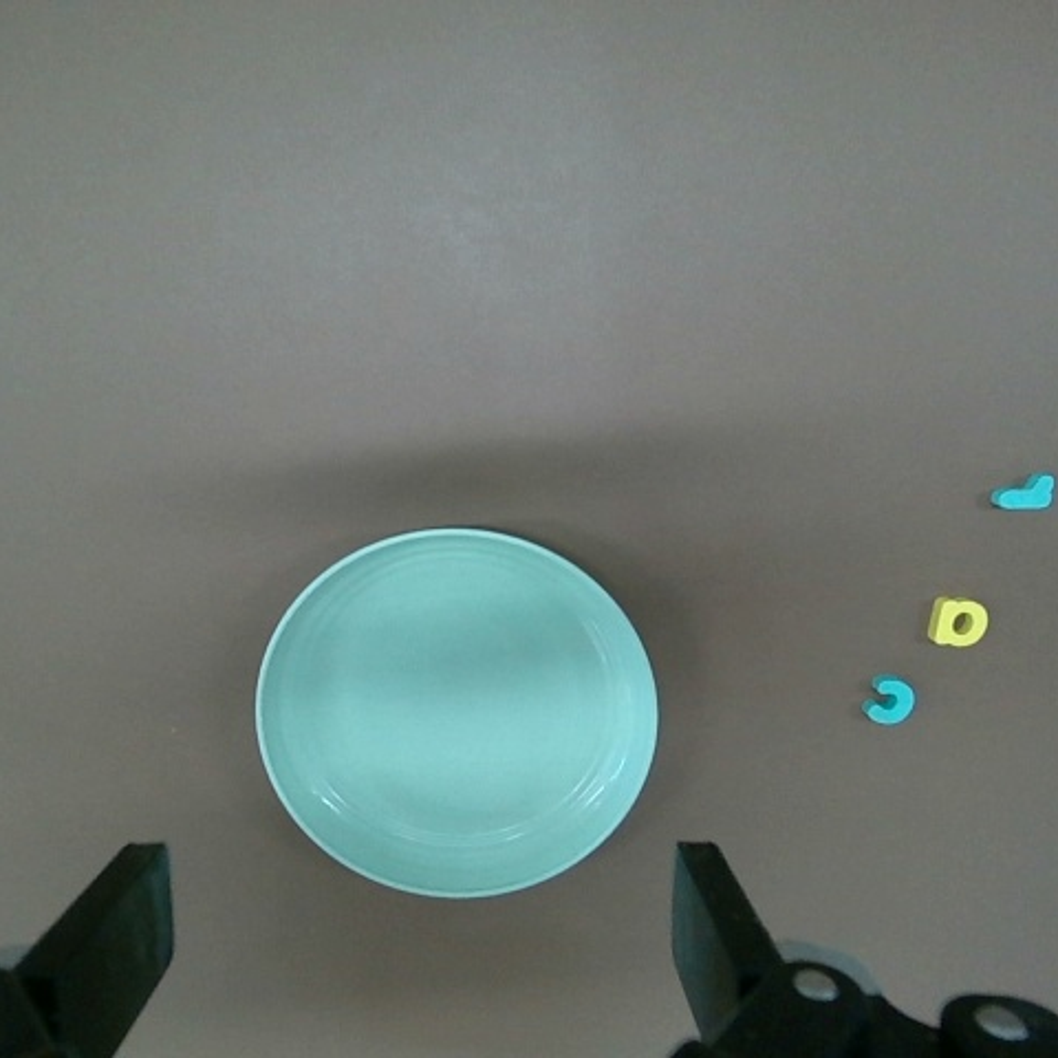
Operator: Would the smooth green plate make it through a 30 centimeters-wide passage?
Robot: Yep.
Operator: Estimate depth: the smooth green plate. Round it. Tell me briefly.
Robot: It's roughly 44 centimeters from the lens.
